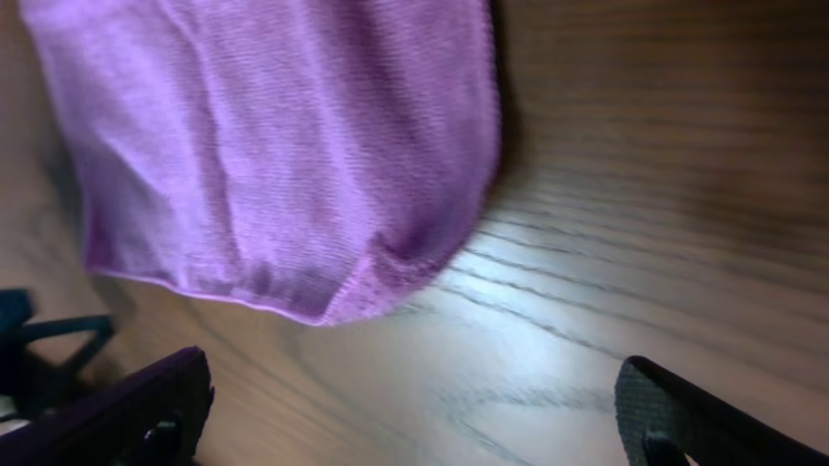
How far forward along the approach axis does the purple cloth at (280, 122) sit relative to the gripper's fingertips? 11.3 cm
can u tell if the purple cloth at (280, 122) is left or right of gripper Left
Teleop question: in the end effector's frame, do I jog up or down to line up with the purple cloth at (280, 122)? Up
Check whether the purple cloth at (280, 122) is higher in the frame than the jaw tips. Yes
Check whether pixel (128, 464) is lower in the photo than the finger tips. Yes
